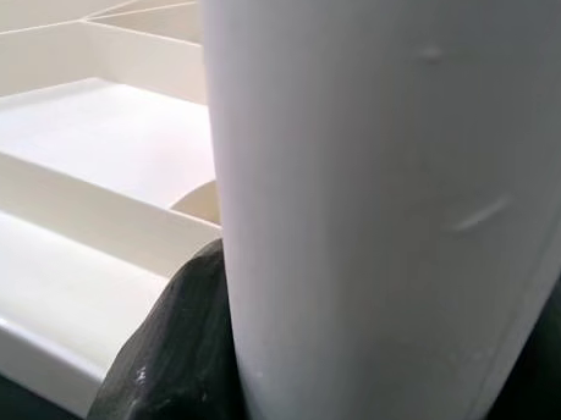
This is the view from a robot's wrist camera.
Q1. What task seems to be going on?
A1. Possibly furniture assembly, handling a white leg

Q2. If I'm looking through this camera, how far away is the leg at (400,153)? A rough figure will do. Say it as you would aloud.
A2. two inches

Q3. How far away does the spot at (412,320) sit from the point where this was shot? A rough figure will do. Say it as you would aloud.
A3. two inches

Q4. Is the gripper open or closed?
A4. Partly open, around a white object

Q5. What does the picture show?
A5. A large, smooth white cylindrical object fills much of the close-up view, with a dark gripper finger beside it and a white surface with raised ridges behind.

